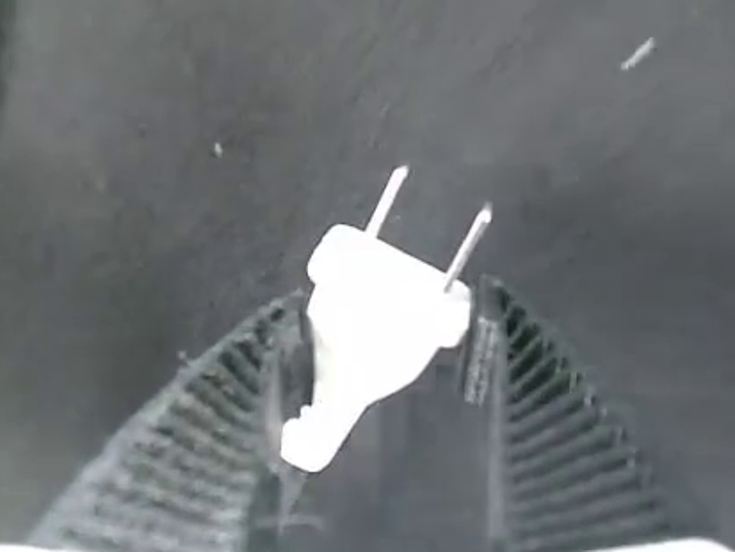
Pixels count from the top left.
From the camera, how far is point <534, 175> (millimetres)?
Roughly 147 mm.
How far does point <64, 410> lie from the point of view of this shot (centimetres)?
Roughly 18.0 cm.
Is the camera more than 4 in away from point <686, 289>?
yes
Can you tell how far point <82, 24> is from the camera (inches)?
About 6.2 in from the camera.
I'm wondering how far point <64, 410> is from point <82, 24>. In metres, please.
~0.080 m
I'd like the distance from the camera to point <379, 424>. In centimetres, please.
About 16.6 cm.
